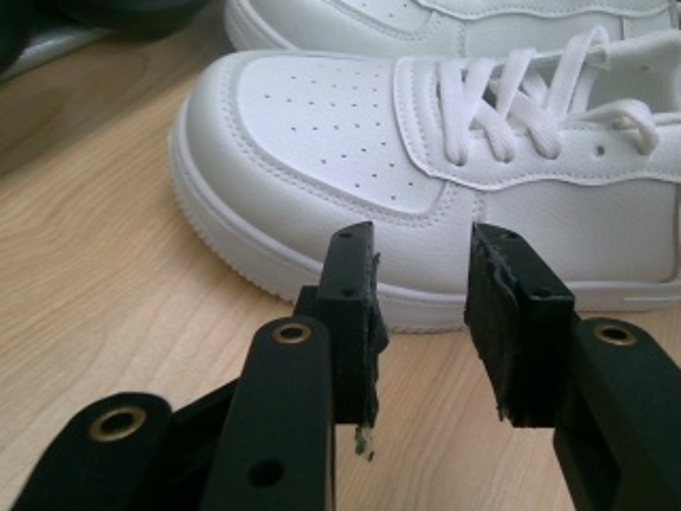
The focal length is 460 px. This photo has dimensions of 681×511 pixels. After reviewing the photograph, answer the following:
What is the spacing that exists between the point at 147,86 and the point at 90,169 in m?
0.053

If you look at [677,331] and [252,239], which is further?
[677,331]

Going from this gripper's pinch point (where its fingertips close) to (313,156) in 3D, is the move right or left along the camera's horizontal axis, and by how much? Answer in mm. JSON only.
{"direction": "left", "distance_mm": 27}

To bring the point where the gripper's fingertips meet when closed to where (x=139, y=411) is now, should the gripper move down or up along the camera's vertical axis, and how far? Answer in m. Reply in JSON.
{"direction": "down", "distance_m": 0.019}

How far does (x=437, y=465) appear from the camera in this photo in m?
0.168

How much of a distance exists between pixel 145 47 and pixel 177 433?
219 mm

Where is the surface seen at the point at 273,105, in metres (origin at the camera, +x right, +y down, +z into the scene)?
(-0.022, -0.049, 0.155)

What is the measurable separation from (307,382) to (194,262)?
0.129 meters

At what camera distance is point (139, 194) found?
19.0 cm

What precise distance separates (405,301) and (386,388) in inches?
1.44

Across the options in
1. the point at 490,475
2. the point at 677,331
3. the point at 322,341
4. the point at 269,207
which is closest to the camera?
the point at 322,341

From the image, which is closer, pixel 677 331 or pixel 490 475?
pixel 490 475

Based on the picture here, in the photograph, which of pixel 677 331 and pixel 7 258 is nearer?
pixel 7 258

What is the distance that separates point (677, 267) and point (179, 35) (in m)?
0.257

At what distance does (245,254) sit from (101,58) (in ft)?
0.426

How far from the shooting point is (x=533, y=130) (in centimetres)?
15.1

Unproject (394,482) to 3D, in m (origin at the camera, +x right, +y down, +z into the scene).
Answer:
(0.019, 0.080, 0.162)

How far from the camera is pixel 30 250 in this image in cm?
16.8

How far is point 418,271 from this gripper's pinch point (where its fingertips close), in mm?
50

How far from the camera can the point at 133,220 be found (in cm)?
18.4

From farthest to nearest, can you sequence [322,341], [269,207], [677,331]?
[677,331] > [269,207] > [322,341]

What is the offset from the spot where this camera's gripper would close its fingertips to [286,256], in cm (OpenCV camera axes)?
(-3.7, -0.2, 4.8)

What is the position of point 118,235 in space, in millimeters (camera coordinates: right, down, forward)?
(-83, -8, 179)

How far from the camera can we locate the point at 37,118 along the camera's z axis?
0.195 m

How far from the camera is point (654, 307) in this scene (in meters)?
0.226

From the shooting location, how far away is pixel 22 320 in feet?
0.514

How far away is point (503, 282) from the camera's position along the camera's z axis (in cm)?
8.1
